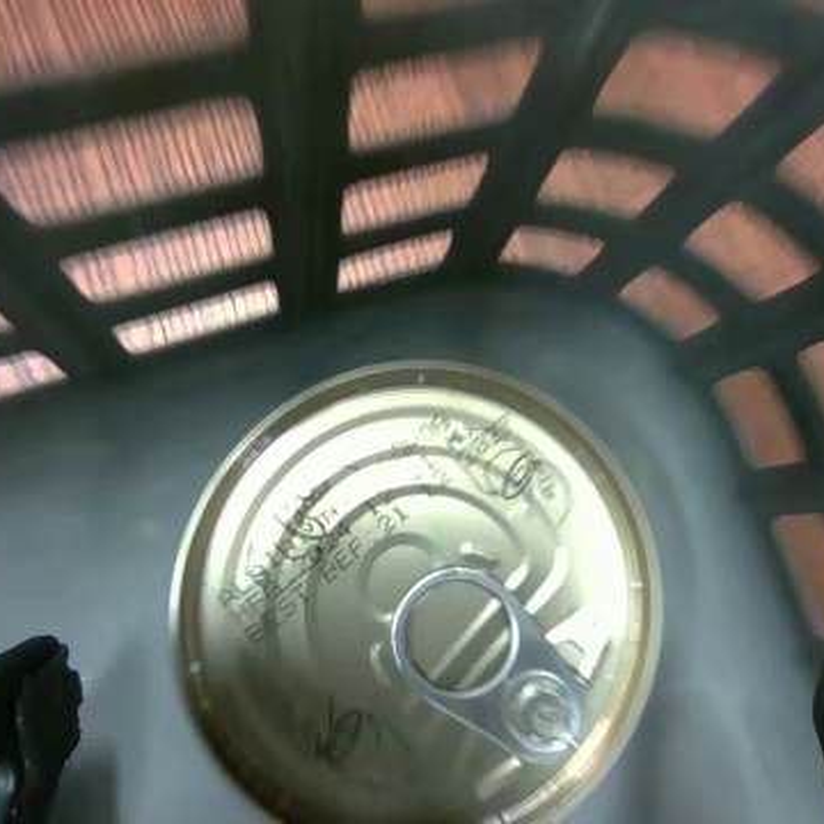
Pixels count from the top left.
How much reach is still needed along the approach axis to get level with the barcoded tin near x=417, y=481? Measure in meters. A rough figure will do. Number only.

0.03

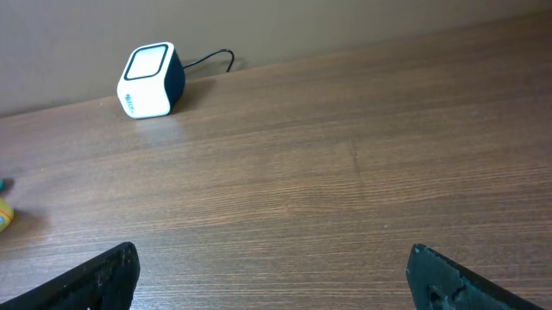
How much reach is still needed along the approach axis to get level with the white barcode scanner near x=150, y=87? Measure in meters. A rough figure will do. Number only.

0.38

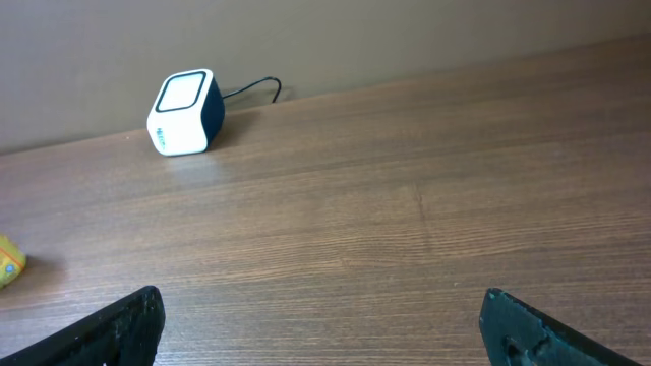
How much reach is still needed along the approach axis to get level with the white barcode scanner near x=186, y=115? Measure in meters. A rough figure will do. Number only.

0.39

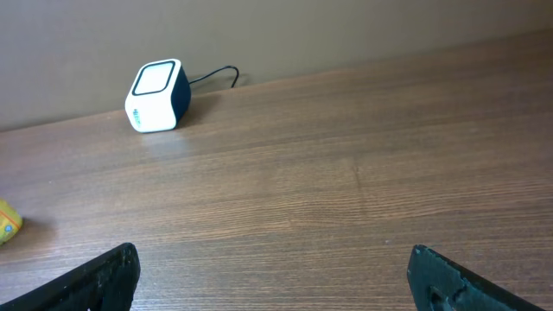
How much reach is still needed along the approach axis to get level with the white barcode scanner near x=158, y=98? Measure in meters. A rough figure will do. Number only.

0.39

